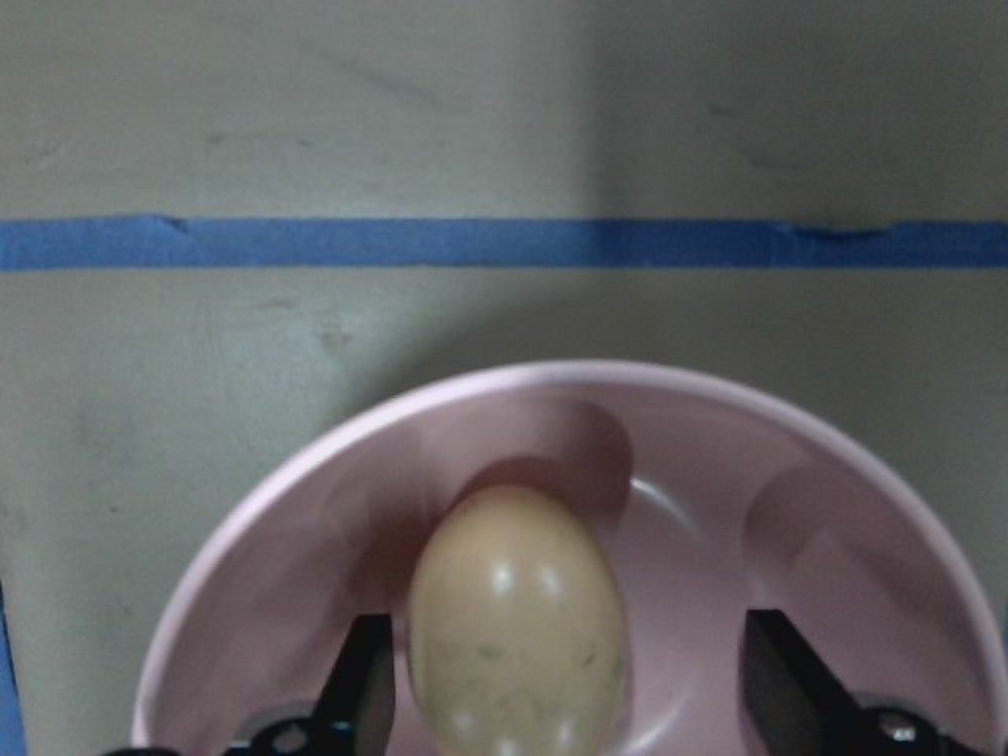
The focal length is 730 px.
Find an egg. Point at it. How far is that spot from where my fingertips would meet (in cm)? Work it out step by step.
Where the fingertips would meet: at (564, 642), depth ≈ 16.0 cm
Egg: at (520, 649), depth ≈ 12.6 cm
Forward = object depth - fingertip depth = 12.6 - 16.0 = -3.4 cm
Right of the fingertips ≈ -1.0 cm
Down from the fingertips ≈ -1.1 cm
Straight-line distance = √(forward² + right² + down²) = √((-3.4)² + (-1.0)² + (-1.1)²) = 3.7 cm
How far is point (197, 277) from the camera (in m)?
0.151
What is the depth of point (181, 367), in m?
0.154
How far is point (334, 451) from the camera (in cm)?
10.1
